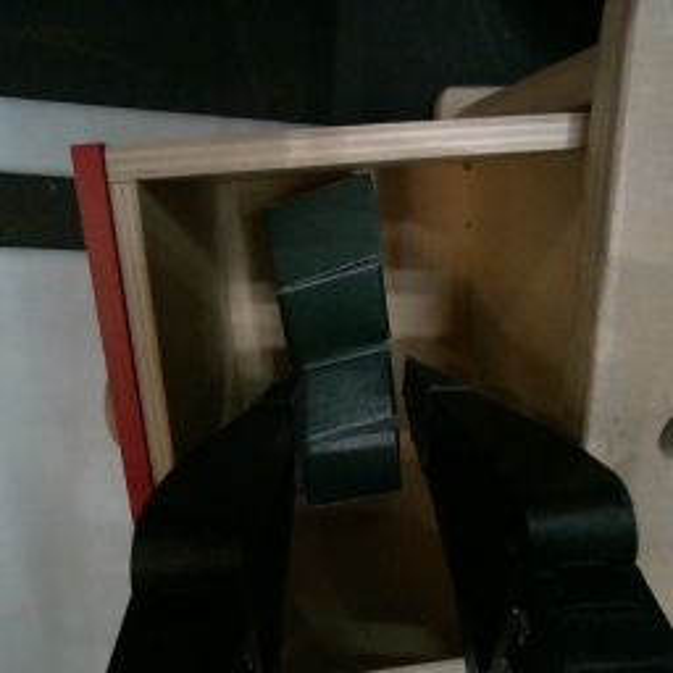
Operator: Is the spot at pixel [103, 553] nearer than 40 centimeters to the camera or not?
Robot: yes
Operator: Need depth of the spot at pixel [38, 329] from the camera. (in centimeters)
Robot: Somewhere near 16.8 centimeters.
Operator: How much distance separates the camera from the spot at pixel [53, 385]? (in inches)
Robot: It's roughly 6.8 inches from the lens.
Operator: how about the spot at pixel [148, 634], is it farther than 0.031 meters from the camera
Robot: yes
